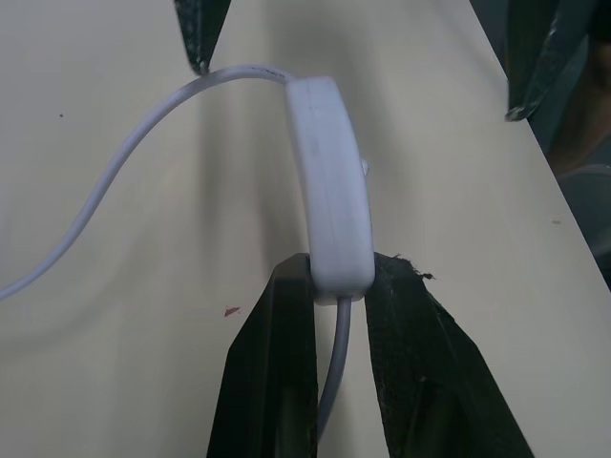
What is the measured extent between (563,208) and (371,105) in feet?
0.37

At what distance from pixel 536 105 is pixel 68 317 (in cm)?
18.7

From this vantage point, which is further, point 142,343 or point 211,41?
point 142,343

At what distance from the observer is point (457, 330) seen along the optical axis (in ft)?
0.22

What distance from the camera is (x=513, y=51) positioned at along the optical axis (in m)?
0.10

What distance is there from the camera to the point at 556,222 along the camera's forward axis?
17.9 cm

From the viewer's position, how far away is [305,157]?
83mm

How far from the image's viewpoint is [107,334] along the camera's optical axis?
6.21 inches

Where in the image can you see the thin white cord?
(107, 178)

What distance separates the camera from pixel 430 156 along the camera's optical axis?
0.644 ft

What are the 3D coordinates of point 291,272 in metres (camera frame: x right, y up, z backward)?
(-0.003, -0.009, -0.080)

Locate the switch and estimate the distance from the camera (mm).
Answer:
(329, 182), 80 mm

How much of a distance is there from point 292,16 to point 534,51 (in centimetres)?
20.4

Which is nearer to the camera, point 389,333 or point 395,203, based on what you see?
point 389,333

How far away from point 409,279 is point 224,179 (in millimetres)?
138

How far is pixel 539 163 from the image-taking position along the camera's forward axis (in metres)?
0.20

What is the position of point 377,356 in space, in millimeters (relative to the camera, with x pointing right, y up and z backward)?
(15, -26, -79)

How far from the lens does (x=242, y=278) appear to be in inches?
6.63
